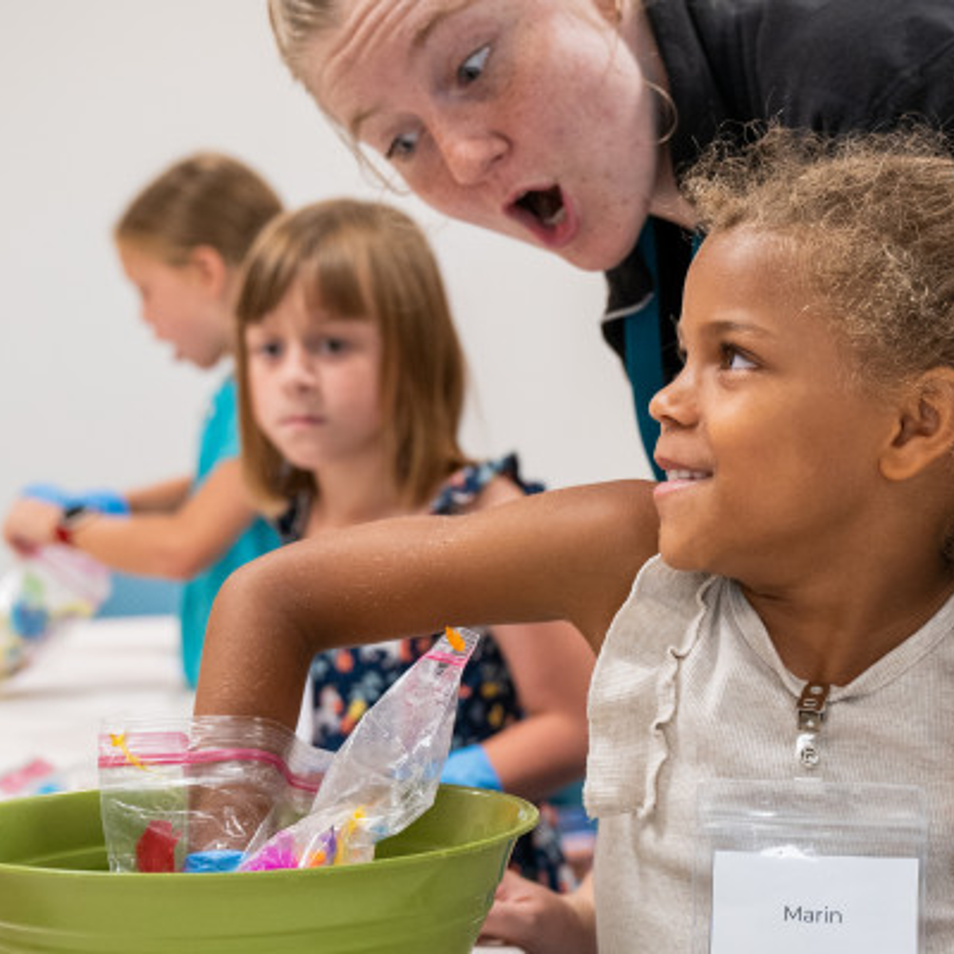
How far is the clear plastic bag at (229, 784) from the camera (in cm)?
82.0
